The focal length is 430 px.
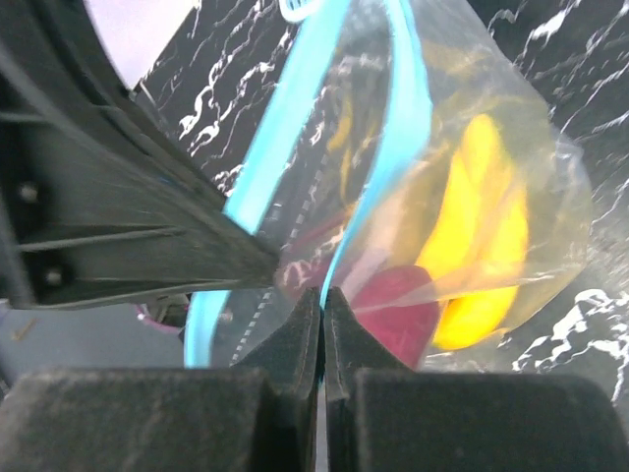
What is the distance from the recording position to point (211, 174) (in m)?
0.527

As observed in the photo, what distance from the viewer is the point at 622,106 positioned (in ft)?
1.068

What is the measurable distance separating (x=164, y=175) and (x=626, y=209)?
1.112ft

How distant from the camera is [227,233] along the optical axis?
0.149 metres

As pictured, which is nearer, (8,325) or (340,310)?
(340,310)

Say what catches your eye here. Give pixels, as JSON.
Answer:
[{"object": "banana", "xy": [481, 226]}]

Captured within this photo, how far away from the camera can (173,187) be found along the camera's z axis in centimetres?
14.0

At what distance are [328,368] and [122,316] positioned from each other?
56.7 cm

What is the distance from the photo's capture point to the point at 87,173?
5.45 inches

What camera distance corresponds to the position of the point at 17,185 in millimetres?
130

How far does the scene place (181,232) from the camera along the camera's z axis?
0.488 ft

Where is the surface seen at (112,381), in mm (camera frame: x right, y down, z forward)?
(-16, 12, 34)

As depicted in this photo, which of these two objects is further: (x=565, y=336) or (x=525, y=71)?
(x=525, y=71)

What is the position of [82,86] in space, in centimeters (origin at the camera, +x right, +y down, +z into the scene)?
(-7.1, -4.6, 13.1)

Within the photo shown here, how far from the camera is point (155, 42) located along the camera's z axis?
0.601 meters

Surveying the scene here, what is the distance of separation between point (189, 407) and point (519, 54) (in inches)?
16.53

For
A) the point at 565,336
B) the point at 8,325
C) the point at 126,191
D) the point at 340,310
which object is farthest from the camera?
the point at 8,325

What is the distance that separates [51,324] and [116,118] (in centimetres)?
63.9
